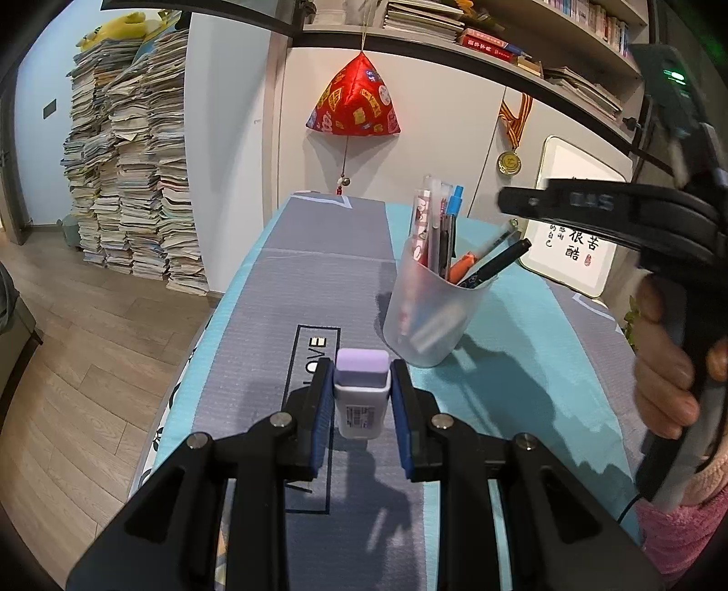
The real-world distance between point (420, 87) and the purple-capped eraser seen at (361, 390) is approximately 65 centimetres.
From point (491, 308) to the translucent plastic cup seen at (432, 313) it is 15 centimetres.
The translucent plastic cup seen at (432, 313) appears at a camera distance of 20 centimetres.
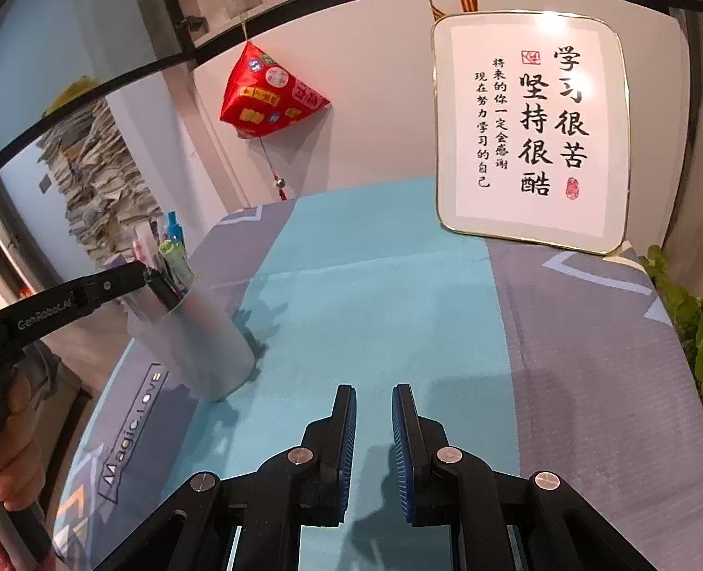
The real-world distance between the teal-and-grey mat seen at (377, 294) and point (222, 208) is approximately 60 centimetres.
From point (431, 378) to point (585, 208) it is 21 centimetres.
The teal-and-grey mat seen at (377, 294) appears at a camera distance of 28 centimetres.
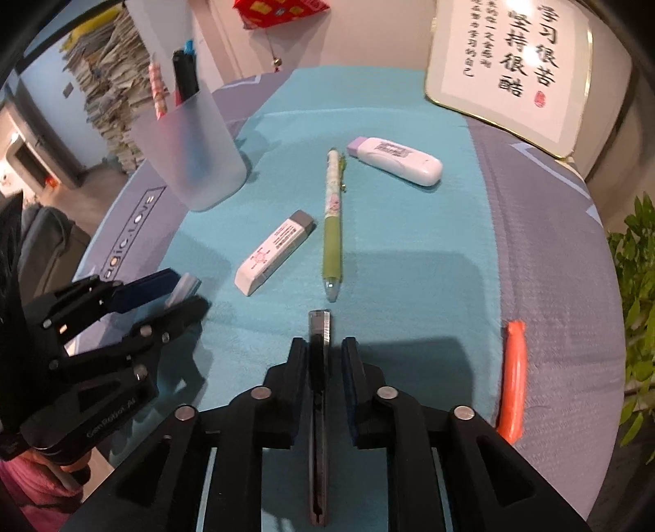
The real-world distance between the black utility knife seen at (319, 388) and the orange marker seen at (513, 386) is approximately 10 centimetres.
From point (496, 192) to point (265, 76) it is 43 centimetres.
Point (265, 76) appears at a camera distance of 34 centimetres.
